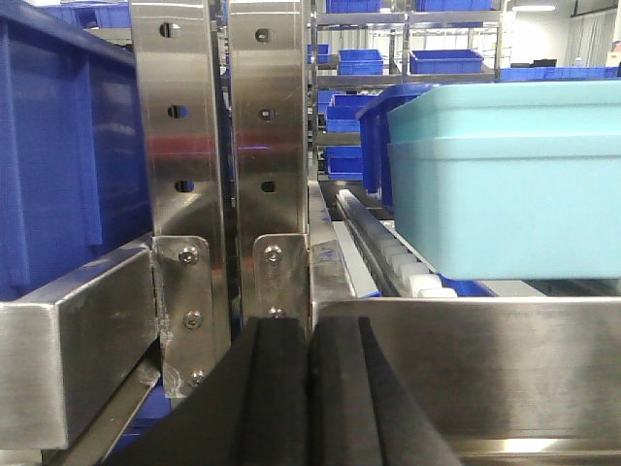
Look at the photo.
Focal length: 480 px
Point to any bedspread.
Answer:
not in view
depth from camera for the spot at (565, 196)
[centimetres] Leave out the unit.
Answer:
32.7
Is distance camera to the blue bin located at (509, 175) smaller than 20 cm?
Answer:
no
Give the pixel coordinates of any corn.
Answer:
not in this picture
